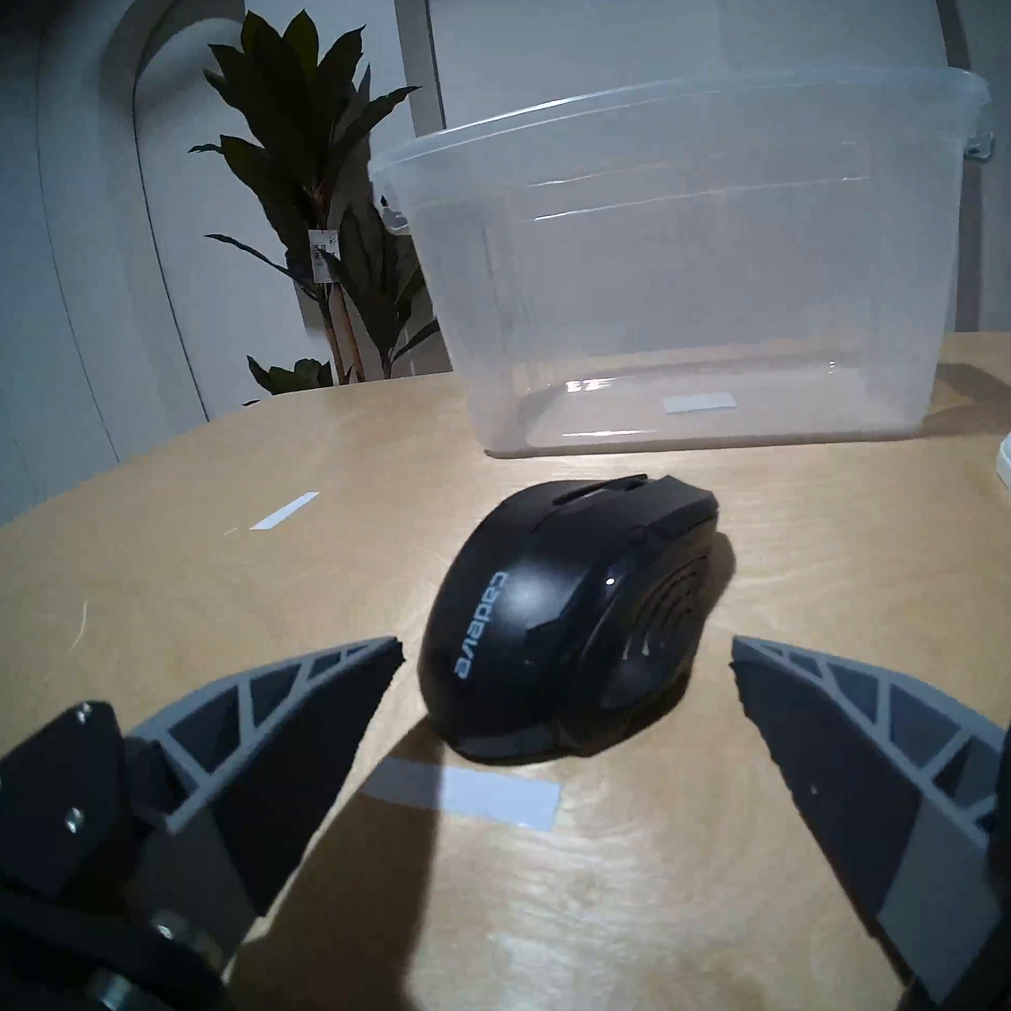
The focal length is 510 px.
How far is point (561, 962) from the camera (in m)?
0.072
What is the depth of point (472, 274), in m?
0.242
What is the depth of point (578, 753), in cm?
10.8
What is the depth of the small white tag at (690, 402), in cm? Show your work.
Physical size ≈ 3.5 cm
Opposite edges: (664, 405), (734, 399)
Size in pixels = √((734 − 664)² + (405 − 399)²) = 70 px
Distance = focal length × physical size ÷ size in pixels = 510 × 3.5 ÷ 70 = 25.5 cm
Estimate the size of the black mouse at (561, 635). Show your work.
Physical size ≈ 6.9 cm
Opposite edges: (545, 756), (582, 480)
Size in pixels = √((582 − 545)² + (756 − 480)²) = 278 px
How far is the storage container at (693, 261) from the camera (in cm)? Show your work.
Physical size ≈ 16.2 cm
Opposite edges: (676, 80), (695, 445)
Size in pixels = √((695 − 676)² + (445 − 80)²) = 365 px
Distance = focal length × physical size ÷ size in pixels = 510 × 16.2 ÷ 365 = 22.6 cm
